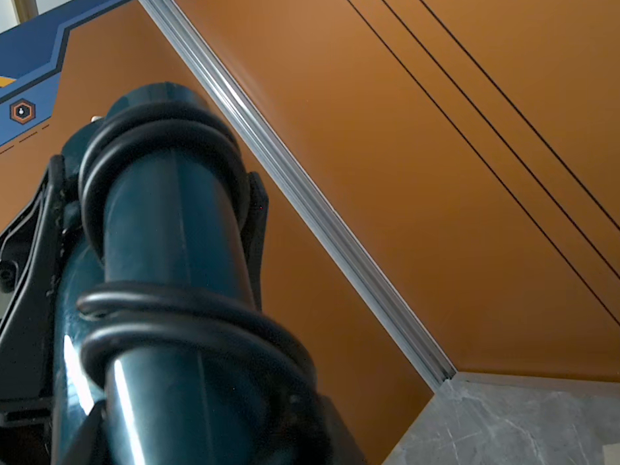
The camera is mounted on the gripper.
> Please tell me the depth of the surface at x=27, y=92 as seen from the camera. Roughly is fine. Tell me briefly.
About 684 millimetres from the camera.
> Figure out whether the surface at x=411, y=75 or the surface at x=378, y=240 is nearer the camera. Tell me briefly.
The surface at x=411, y=75, it seems.
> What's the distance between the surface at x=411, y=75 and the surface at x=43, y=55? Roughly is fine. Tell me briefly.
~638 millimetres
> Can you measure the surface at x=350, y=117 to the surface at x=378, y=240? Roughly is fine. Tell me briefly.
Close to 224 millimetres.
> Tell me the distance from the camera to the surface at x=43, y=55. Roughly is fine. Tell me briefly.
Estimated at 708 millimetres.
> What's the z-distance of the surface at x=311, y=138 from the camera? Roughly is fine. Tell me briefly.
Depth: 776 millimetres.
